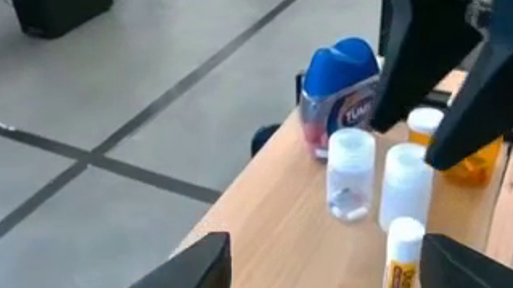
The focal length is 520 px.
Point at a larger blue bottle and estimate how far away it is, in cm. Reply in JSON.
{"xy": [336, 92], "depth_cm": 40.0}
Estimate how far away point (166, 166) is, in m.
2.152
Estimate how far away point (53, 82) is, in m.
2.794
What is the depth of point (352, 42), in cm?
40.7
